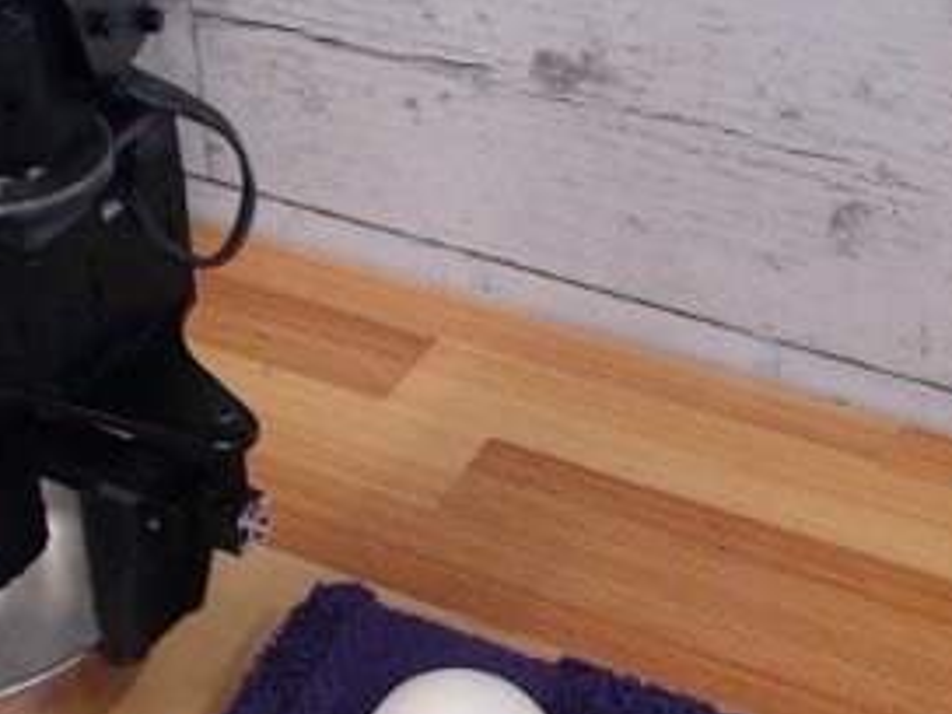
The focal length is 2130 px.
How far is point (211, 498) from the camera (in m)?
0.415
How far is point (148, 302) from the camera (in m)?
0.423
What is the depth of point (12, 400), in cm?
41.2
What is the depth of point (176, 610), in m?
0.454
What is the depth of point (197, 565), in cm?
45.0
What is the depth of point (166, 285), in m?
0.426
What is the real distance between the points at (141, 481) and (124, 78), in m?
0.076
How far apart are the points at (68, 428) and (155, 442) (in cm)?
2.6
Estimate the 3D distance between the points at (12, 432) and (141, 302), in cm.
3.9
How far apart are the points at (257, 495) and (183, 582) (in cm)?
4.4
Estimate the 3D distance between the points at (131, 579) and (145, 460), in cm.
2.6
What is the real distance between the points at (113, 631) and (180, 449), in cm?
4.7
